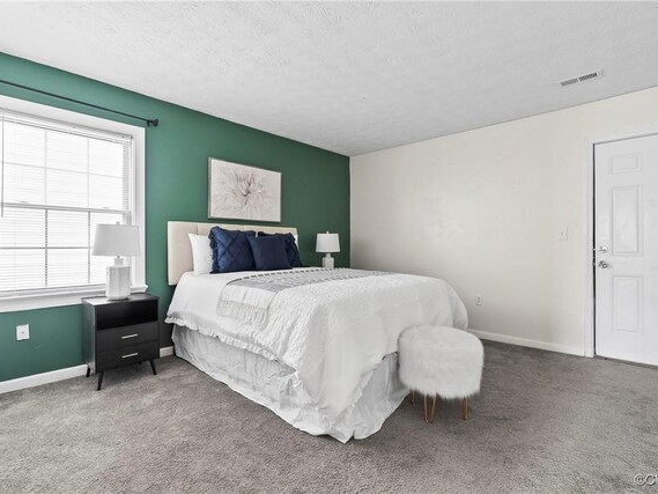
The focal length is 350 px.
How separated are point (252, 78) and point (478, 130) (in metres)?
2.74

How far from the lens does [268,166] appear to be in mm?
4452

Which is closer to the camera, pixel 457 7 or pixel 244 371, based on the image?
pixel 457 7

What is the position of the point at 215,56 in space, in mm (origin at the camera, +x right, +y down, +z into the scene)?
(-850, -1437, 2634)

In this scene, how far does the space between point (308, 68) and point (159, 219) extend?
2.02 metres

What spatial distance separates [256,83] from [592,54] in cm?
267

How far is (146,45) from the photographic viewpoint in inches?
98.5

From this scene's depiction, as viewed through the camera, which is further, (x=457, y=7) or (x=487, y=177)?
(x=487, y=177)

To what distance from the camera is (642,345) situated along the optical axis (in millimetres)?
3147

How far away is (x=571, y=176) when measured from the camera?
3.50 m

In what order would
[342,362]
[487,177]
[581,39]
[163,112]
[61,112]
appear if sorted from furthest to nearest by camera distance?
1. [487,177]
2. [163,112]
3. [61,112]
4. [581,39]
5. [342,362]

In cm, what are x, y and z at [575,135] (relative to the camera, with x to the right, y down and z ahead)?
(251, -113, 348)

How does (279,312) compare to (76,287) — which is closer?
(279,312)

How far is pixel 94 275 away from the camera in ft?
10.2

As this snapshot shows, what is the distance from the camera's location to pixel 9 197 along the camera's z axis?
105 inches

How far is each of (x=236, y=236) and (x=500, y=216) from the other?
9.84ft

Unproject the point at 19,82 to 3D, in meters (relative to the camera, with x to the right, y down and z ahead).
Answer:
(-2.37, -1.26, 2.71)

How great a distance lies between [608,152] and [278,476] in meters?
3.96

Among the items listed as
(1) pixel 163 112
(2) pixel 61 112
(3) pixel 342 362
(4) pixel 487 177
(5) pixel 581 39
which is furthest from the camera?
(4) pixel 487 177

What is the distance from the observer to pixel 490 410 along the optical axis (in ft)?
7.49

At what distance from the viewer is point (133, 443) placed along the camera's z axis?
1961 millimetres

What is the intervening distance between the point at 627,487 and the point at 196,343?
3057 millimetres

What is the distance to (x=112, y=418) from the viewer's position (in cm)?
225
